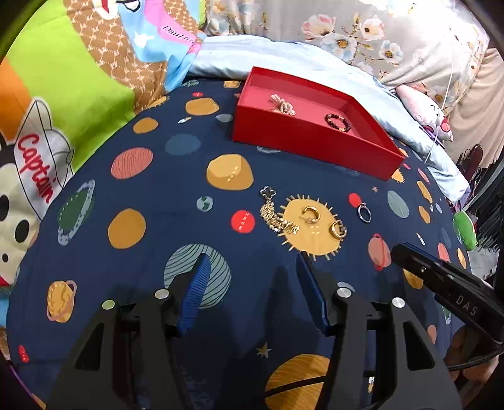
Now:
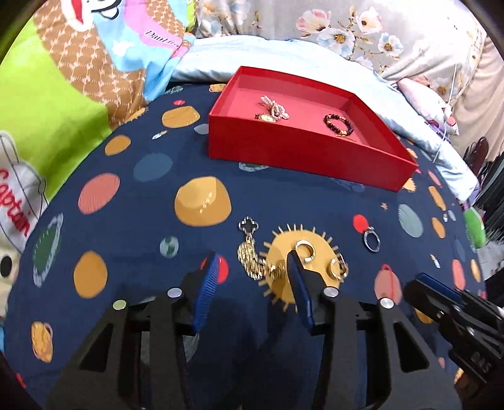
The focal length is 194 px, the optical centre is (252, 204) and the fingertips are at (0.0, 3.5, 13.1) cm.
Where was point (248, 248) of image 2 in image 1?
[269, 208]
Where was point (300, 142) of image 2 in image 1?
[308, 133]
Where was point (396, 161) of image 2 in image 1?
[386, 153]
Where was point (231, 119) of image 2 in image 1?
[254, 109]
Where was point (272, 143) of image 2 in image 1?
[285, 132]
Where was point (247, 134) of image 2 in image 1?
[265, 123]
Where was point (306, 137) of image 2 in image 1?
[313, 129]
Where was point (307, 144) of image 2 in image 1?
[313, 135]
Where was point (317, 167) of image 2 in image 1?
[320, 154]
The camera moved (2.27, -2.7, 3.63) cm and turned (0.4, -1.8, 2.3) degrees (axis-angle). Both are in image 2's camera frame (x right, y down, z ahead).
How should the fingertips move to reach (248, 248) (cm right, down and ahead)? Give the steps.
Same point in image 1: (269, 208)
Lens distortion: small
Corrected for the turn = (269, 208) rotated by (-0.4, 1.8, -2.3) degrees = (275, 209)
Parallax in y = 209 - 248 = -39 px
Pixels from centre = 209 - 204 = 5 px
Depth = (focal length * move down - pixels from centre * move ahead) / parallax = (194 * (-2.7) - 5 * 3.63) / (-39) = (-523.8 - 18.15) / (-39) = -541.95 / (-39) = 13.9 cm
Right of the camera = (x - centre x) * depth / focal length = (248 - 252) * 13.9 / 194 = -0.3 cm
Down from the camera = (y - centre y) * depth / focal length = (248 - 204) * 13.9 / 194 = 3.2 cm
From the fingertips = (right, down, depth) - fingertips = (-0.3, 3.2, 13.9) - (0.0, 3.5, 13.1) = (-0.3, -0.3, 0.8) cm
Is that point where the fingertips would close? maybe
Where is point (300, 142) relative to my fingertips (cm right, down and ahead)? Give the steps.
Same point in image 1: (308, 133)
Lens distortion: too large to triangulate
Depth by eye ~ 16.3 cm
Right of the camera ~ 4.3 cm
Down from the camera ~ -5.6 cm
From the fingertips = (right, down, depth) - fingertips = (4.3, -5.6, 16.3) - (0.0, 3.5, 13.1) = (4.3, -9.1, 3.2) cm
Is that point where the fingertips would close? no
